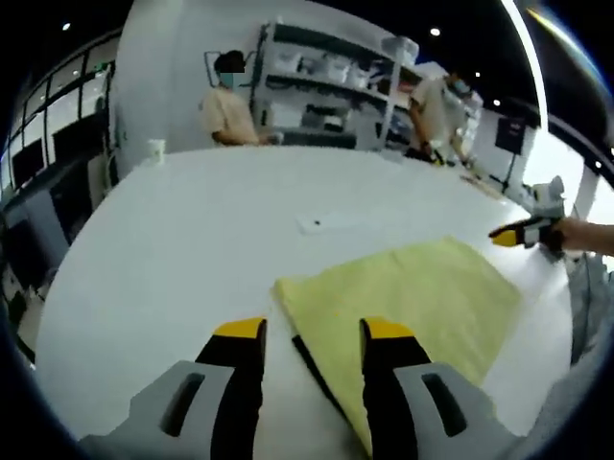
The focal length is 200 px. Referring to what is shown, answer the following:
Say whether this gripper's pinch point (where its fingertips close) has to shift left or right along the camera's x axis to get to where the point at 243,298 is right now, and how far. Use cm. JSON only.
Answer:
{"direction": "left", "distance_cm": 7.1}

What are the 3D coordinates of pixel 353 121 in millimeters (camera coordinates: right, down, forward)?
(473, -1242, 2057)

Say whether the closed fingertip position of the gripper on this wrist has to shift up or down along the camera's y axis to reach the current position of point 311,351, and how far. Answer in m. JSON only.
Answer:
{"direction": "down", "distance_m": 0.056}

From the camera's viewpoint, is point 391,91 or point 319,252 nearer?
point 319,252

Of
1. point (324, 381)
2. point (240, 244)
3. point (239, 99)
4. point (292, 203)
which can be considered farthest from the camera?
point (239, 99)

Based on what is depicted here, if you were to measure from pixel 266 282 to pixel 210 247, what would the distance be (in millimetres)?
99

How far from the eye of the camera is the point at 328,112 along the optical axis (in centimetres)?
244.5

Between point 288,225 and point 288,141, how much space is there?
1852 millimetres

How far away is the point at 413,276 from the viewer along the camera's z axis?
254 mm

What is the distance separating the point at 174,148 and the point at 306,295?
2317mm

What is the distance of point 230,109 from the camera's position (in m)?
1.114

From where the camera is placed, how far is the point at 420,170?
0.916m

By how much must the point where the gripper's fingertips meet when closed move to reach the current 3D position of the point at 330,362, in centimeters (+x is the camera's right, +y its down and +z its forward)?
(1.9, 6.5, 2.5)

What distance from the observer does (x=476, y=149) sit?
10.522 ft

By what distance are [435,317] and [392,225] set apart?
213mm

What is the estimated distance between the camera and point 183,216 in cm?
30.7

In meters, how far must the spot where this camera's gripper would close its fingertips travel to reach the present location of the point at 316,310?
0.078

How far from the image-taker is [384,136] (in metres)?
2.238

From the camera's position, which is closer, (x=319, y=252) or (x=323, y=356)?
(x=323, y=356)

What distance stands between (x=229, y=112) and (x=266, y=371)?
4.654 ft

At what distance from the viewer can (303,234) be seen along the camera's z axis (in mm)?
314

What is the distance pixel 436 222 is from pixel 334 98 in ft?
8.714

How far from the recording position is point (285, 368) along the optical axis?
14.6 centimetres

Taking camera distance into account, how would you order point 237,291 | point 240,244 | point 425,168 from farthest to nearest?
point 425,168 → point 240,244 → point 237,291

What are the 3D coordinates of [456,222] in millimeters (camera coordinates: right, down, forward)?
(388, -20, 450)

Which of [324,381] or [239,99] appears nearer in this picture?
[324,381]

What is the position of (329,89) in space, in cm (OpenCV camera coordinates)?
(22.5, -180.7, 216.5)
